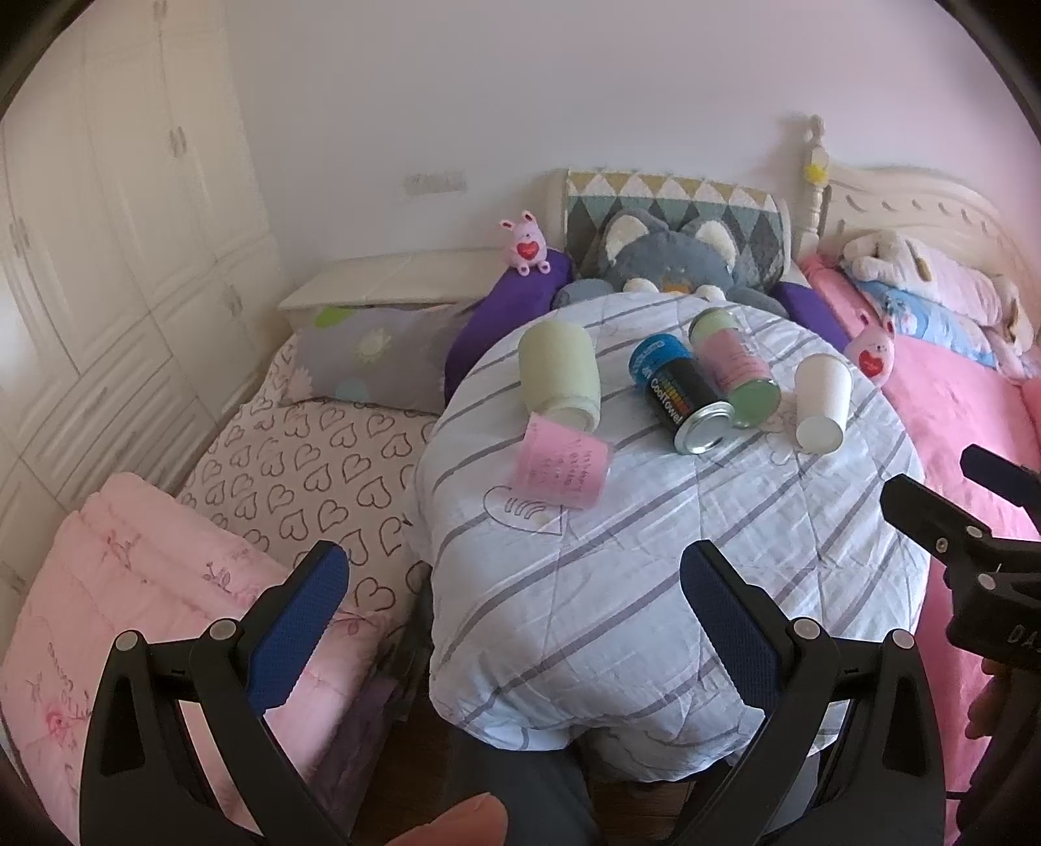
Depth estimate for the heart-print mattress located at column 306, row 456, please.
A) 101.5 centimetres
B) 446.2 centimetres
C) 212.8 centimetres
A) 101.5 centimetres
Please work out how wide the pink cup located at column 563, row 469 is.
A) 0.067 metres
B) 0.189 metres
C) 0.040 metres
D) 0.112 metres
A) 0.067 metres
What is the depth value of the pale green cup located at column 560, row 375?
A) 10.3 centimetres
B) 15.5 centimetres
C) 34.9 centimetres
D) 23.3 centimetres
C) 34.9 centimetres
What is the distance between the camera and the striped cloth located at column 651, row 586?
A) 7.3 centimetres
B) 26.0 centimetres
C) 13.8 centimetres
B) 26.0 centimetres
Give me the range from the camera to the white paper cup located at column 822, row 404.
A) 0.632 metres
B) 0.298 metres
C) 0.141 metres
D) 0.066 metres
B) 0.298 metres
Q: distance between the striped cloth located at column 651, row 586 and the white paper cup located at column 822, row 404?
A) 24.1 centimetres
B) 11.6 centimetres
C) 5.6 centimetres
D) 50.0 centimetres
A) 24.1 centimetres
